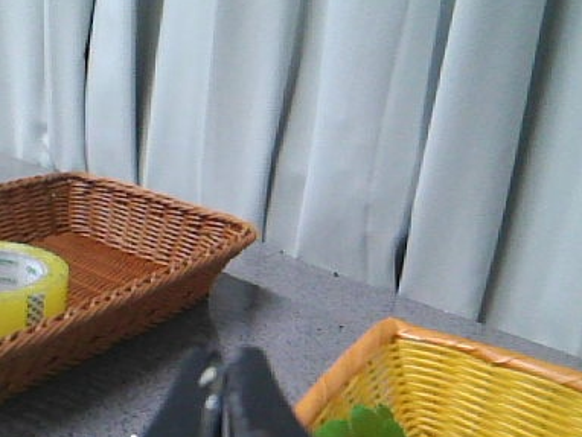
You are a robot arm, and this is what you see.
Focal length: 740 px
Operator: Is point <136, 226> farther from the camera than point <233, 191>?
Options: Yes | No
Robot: No
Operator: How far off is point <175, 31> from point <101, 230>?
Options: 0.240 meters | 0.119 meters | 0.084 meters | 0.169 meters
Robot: 0.240 meters
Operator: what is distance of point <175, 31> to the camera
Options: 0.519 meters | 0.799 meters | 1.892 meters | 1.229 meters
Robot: 0.799 meters
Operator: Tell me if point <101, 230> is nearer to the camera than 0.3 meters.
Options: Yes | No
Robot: No
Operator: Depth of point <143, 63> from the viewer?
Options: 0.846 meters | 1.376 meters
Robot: 0.846 meters
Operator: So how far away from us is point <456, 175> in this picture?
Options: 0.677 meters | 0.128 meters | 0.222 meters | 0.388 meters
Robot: 0.677 meters
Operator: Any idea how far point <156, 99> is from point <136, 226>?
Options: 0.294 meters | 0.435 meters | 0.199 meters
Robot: 0.199 meters
